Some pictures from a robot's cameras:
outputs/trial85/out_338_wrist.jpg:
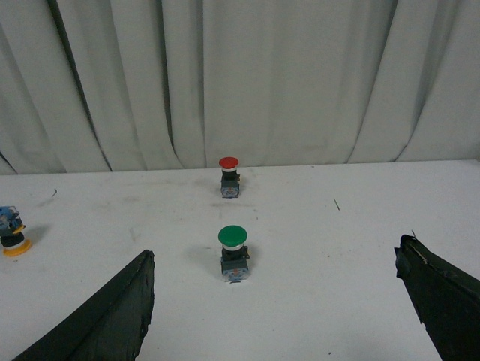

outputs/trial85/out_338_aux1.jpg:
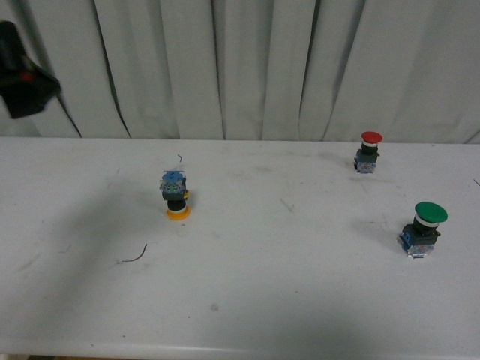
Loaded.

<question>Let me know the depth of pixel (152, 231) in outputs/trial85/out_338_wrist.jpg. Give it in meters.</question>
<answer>~0.519 m</answer>
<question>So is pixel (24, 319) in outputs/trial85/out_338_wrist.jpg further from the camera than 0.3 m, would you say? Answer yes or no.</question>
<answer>yes</answer>
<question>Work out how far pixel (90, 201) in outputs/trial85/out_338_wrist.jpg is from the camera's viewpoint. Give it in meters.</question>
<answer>~0.607 m</answer>
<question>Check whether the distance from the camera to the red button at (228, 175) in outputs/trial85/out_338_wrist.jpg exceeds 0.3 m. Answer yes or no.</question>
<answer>yes</answer>
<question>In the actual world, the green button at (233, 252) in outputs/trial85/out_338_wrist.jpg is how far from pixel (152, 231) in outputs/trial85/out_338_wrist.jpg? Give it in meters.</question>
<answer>~0.195 m</answer>
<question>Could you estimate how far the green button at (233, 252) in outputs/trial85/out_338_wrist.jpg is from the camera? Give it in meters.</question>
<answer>~0.387 m</answer>
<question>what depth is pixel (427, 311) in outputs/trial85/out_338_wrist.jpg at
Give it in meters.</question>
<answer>~0.087 m</answer>
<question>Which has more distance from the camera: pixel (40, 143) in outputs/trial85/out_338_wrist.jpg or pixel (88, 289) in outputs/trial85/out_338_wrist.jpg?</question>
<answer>pixel (40, 143) in outputs/trial85/out_338_wrist.jpg</answer>
